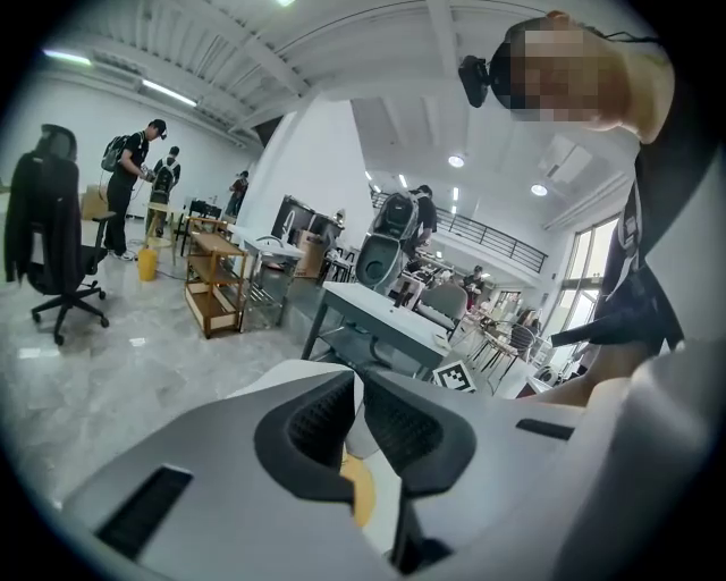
which of pixel x=281, y=284 and pixel x=317, y=285 does the camera see from farther away pixel x=317, y=285
What's the depth to pixel x=471, y=185? (in feet) Digits only. 17.4
Determine whether pixel x=342, y=196 is located at a distance greater than 7 ft from the camera. yep
What is the true 3D distance from pixel x=495, y=183 to pixel x=281, y=284? (in feet) Digits only. 24.5
